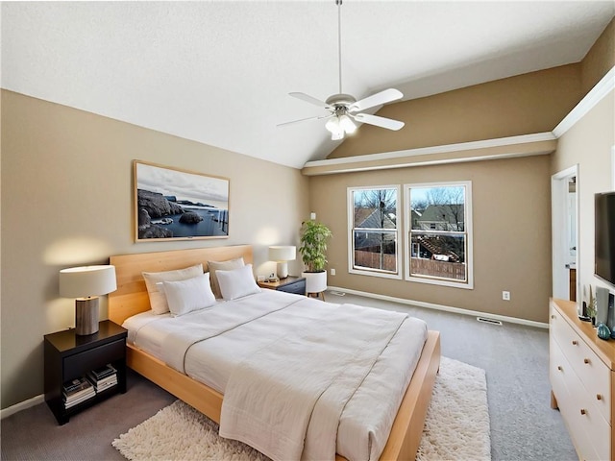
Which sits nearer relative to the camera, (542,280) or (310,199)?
(542,280)

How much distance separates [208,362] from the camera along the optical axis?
77.3 inches

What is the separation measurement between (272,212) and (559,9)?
14.0 ft

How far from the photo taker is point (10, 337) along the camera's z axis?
222cm

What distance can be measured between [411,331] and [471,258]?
263 cm

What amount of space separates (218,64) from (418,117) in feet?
11.1

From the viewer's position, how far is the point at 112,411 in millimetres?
2201

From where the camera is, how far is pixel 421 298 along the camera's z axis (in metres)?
4.79

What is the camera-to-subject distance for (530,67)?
3725 mm

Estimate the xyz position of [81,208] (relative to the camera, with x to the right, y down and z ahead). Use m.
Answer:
(-2.18, -0.21, 2.63)

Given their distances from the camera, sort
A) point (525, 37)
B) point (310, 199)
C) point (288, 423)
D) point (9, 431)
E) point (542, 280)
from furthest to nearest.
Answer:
point (310, 199)
point (542, 280)
point (525, 37)
point (9, 431)
point (288, 423)

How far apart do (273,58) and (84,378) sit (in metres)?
3.66

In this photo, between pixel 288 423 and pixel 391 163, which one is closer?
pixel 288 423

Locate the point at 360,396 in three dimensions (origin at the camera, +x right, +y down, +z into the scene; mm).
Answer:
(297, 922, 1519)

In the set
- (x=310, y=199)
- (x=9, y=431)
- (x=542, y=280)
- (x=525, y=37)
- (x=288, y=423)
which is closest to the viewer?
(x=288, y=423)

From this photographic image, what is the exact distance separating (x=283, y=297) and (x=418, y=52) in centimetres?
345

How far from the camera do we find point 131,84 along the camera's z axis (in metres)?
2.66

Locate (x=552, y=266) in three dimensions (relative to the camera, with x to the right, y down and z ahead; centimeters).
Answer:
(333, 49, 372)

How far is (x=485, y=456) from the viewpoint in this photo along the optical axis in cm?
173

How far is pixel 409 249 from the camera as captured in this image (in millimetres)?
4910

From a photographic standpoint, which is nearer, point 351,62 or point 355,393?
point 355,393

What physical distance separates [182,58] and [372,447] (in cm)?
340

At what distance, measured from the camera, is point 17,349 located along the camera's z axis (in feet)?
7.41
